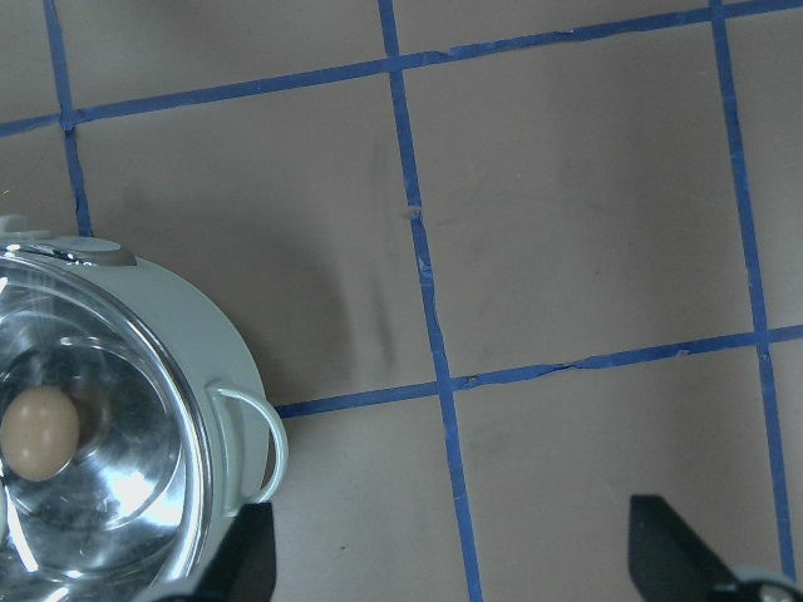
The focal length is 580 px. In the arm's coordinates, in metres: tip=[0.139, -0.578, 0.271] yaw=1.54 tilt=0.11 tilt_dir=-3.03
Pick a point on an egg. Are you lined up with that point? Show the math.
Egg: pixel (40, 427)
Where the gripper would land: (428, 386)
Offset right in the image ~ -0.239 m
Offset up in the image ~ -0.012 m
Image right, in the arm's axes = (cos(yaw), sin(yaw)) = (cos(1.54), sin(1.54)) = (0.031, 1.000)
Image up, in the arm's axes = (-sin(yaw), cos(yaw)) = (-1.000, 0.031)
Move = offset right * image right + offset up * image up = -0.239 * (0.031, 1.000) + (-0.012) * (-1.000, 0.031) = (0.005, -0.239) m
New position = tip + move = (0.139, -0.578) + (0.005, -0.239) = (0.144, -0.817) m
Length of the move = sqrt(0.005**2 + (-0.239)**2) = 0.239 m
Lined up (within 0.02 m)? 0.239 >= 0.02, so no
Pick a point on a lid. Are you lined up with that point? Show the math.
Lid: pixel (102, 477)
Where the gripper would land: (428, 386)
Offset right in the image ~ -0.220 m
Offset up in the image ~ -0.052 m
Image right, in the arm's axes = (cos(yaw), sin(yaw)) = (cos(1.54), sin(1.54)) = (0.031, 1.000)
Image up, in the arm's axes = (-sin(yaw), cos(yaw)) = (-1.000, 0.031)
Move = offset right * image right + offset up * image up = -0.220 * (0.031, 1.000) + (-0.052) * (-1.000, 0.031) = (0.045, -0.222) m
New position = tip + move = (0.139, -0.578) + (0.045, -0.222) = (0.184, -0.800) m
Length of the move = sqrt(0.045**2 + (-0.222)**2) = 0.227 m
Lined up (within 0.02 m)? 0.227 >= 0.02, so no
